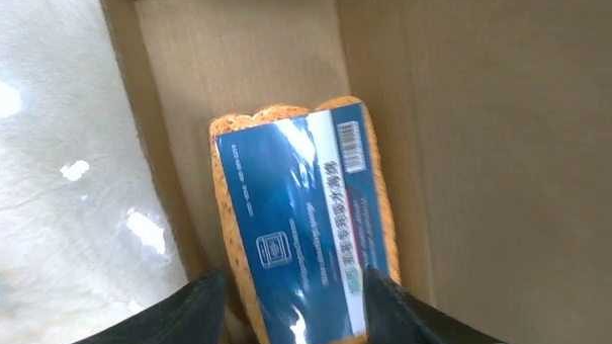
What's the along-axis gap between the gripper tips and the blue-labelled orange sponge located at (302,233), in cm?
2.3
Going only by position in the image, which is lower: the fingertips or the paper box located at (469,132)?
the fingertips
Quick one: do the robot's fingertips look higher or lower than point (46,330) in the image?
higher
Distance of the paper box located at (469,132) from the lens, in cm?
12.4
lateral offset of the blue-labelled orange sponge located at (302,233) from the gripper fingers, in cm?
0.4 right
